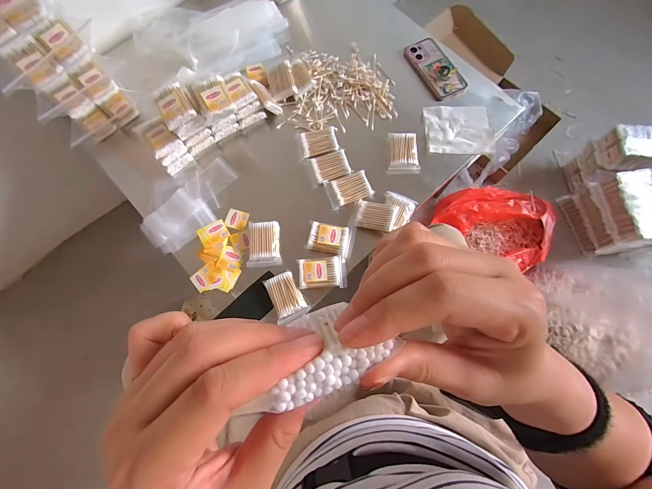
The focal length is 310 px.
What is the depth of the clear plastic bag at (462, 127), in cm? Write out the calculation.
Opposite edges: (424, 130), (493, 130)
Actual span ~ 15.0 cm
Span in pixels = 493 - 424 = 69 px
Depth = focal length * actual span / span in pixels = 310 * 15.0 / 69 = 67.4 cm
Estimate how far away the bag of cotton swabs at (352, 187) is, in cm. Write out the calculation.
Opposite edges: (328, 197), (368, 181)
Actual span ~ 8.8 cm
Span in pixels = sqrt((368 - 328)**2 + (197 - 181)**2) = 43 px
Depth = focal length * actual span / span in pixels = 310 * 8.8 / 43 = 63.4 cm
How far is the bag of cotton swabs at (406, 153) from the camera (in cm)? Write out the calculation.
Opposite edges: (404, 132), (404, 173)
Actual span ~ 8.6 cm
Span in pixels = 173 - 132 = 41 px
Depth = focal length * actual span / span in pixels = 310 * 8.6 / 41 = 65.0 cm
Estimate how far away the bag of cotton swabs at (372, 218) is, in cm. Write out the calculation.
Opposite edges: (354, 212), (395, 221)
Actual span ~ 8.1 cm
Span in pixels = sqrt((395 - 354)**2 + (221 - 212)**2) = 42 px
Depth = focal length * actual span / span in pixels = 310 * 8.1 / 42 = 59.8 cm
